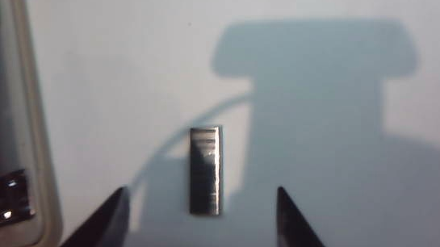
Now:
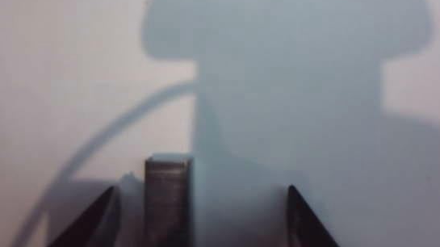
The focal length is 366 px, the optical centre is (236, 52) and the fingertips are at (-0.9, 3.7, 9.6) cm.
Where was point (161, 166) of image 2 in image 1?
[201, 131]
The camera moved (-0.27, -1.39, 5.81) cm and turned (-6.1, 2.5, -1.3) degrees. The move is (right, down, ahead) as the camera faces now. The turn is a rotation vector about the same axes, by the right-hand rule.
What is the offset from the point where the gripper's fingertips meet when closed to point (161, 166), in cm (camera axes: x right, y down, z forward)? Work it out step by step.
Match in image 1: (201, 131)
Lens distortion: small
Corrected for the turn = (201, 131) rotated by (6.1, -2.5, 1.3) degrees = (184, 90)
Shift in y = 90 - 166 = -76 px
Pixels from centre = 90 - 52 = 38 px
Depth = (focal length * move down - pixels from centre * move ahead) / shift = (366 * (-1.39) - 38 * 5.81) / (-76) = (-508.74 - 220.78) / (-76) = -729.52 / (-76) = 9.6 cm
Right of the camera = (x - centre x) * depth / focal length = (161 - 236) * 9.6 / 366 = -2.0 cm
Down from the camera = (y - centre y) * depth / focal length = (166 - 52) * 9.6 / 366 = 3.0 cm
Offset = (right, down, depth) - fingertips = (-2.0, 3.0, 9.6) - (-0.9, 3.7, 9.6) = (-1.1, -0.7, 0.0) cm
Would the fingertips close on that exact spot? yes
